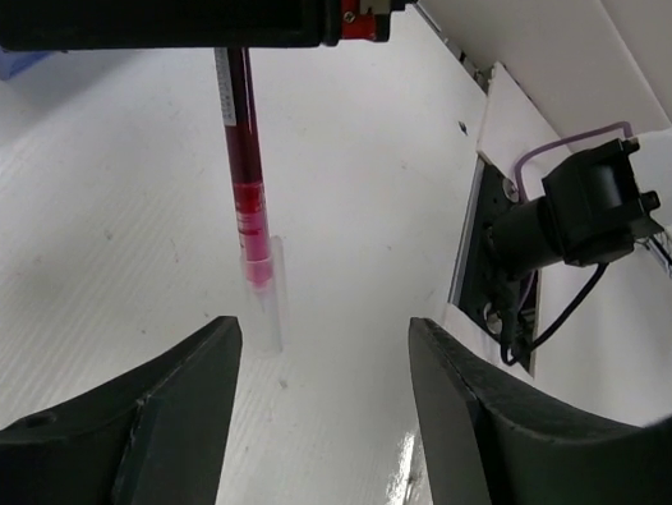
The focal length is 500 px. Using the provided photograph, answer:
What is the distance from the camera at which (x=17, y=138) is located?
0.238 metres

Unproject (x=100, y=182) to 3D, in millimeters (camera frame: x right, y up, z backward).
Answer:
(-120, 36, -257)

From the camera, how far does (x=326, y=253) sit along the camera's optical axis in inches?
13.55

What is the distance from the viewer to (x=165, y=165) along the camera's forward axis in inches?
11.23

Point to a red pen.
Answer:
[245, 175]

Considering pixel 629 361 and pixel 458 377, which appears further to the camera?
pixel 629 361

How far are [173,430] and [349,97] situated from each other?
36.9 cm

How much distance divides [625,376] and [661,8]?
427 millimetres

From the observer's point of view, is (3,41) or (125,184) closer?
(3,41)

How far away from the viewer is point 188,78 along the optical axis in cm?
31.7

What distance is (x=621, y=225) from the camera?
36.3 cm

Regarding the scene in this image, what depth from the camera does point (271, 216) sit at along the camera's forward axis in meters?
0.323

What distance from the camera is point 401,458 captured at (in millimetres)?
326

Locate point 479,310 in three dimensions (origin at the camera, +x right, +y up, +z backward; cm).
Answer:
(12.6, -5.1, -43.6)

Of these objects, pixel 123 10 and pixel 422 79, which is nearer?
pixel 123 10

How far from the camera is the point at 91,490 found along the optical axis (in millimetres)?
62

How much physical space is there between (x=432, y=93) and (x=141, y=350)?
1.301ft

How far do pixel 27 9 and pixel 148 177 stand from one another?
0.524 feet
